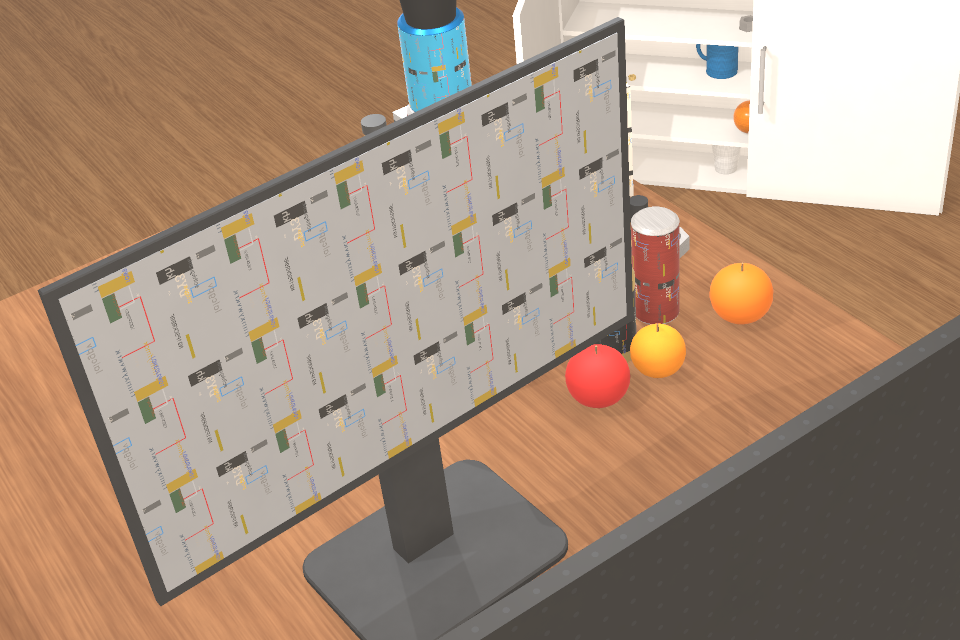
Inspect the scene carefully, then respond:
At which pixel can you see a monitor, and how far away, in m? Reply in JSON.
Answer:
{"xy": [365, 343], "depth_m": 1.099}

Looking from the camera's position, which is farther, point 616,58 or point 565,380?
point 565,380

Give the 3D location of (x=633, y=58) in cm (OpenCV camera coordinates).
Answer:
(37.3, -63.5, 326.4)

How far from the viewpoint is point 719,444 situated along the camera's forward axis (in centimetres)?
138.5

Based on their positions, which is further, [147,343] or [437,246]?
[437,246]

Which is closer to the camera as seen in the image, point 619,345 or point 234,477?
point 234,477

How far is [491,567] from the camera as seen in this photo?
1.273 meters

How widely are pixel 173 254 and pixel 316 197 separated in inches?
4.64

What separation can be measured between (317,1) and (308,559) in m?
3.282

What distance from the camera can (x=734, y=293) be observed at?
1.488m

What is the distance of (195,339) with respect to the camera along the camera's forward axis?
0.986 meters

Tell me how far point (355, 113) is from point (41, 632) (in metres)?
2.609

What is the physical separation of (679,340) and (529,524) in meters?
0.279

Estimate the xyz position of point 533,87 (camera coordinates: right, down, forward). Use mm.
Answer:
(43, -188, 1084)

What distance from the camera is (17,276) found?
3.275m

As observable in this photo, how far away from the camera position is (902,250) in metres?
3.025

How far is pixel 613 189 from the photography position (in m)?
1.206

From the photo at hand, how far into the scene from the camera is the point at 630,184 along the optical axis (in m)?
1.735
